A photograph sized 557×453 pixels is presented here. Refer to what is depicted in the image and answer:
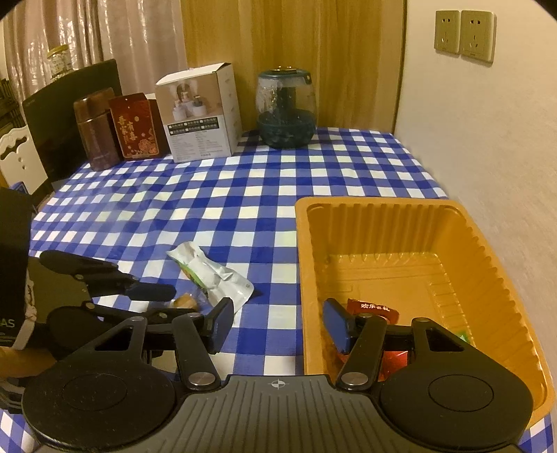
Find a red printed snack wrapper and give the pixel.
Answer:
(373,308)

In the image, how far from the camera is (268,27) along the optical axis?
0.418 m

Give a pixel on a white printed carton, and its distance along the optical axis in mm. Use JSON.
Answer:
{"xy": [200, 112], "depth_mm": 433}

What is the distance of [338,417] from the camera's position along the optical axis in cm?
4.5

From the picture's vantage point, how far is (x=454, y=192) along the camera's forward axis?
0.363 meters

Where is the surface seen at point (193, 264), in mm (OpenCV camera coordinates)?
(-92, 26, 272)

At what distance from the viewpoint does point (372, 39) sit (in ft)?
1.398

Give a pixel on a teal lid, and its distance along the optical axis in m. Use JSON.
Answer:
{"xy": [271, 74], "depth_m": 0.417}

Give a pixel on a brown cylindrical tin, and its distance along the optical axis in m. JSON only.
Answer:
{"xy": [96, 129], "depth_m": 0.458}

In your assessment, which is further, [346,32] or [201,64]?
[201,64]

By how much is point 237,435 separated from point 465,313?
285mm

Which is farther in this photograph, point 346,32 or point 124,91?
point 124,91

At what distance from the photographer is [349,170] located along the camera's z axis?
444 millimetres

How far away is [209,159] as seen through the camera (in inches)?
19.90

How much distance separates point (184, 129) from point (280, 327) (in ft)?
1.372

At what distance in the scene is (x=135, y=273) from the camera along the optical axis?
295mm

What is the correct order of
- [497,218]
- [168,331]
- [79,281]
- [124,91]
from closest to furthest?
[168,331]
[79,281]
[497,218]
[124,91]

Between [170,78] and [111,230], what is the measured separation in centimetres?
30.9

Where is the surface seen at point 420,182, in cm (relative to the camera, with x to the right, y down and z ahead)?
(25.8, -10.6, 41.4)

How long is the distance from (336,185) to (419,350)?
0.370 metres

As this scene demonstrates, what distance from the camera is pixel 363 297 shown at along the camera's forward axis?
256mm
